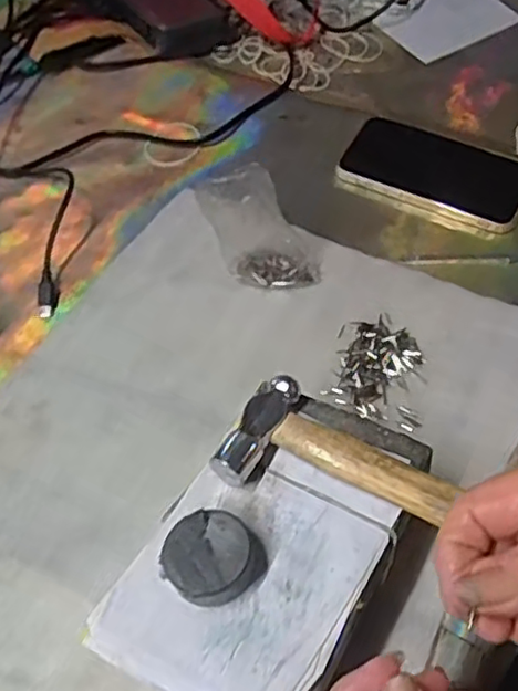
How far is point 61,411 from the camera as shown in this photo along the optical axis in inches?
17.71

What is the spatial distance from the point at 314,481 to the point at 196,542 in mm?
66

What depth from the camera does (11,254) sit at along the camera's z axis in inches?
20.87

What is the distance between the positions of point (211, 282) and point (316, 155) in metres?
0.150

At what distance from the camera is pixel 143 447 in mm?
427

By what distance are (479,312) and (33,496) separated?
0.300m

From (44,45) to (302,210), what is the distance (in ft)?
0.907

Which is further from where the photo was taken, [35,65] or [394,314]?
[35,65]

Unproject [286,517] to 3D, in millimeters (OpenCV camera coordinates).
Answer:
(15, 83, 331)

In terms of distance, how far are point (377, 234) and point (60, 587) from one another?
0.314 m

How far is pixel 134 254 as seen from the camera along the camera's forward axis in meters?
0.518

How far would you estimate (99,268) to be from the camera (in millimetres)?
516

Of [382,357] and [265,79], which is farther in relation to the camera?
[265,79]

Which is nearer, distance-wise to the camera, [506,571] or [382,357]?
[506,571]

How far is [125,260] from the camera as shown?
517mm

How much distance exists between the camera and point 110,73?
642 millimetres

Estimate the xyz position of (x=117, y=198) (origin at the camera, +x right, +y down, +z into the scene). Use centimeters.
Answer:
(-10.1, -11.1, 56.0)

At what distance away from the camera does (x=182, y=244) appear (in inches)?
20.42

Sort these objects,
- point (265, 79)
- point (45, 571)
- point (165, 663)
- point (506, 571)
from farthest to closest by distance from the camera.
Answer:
point (265, 79)
point (45, 571)
point (165, 663)
point (506, 571)

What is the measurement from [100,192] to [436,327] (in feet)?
0.921

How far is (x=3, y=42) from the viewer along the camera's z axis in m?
0.635

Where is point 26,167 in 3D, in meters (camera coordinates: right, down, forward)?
(-0.172, -0.136, 0.581)

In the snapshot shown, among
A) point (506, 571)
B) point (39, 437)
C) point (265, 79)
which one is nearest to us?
point (506, 571)
